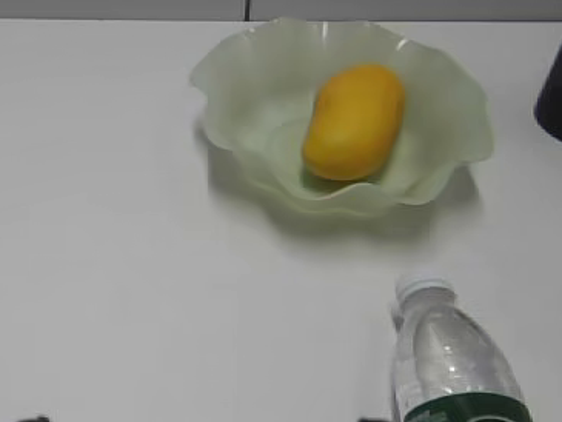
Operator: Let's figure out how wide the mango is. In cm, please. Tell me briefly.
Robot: The mango: about 6.1 cm.
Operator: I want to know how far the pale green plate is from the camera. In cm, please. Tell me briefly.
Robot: Estimated at 59.7 cm.
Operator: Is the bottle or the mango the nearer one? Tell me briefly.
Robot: The closer one is the bottle.
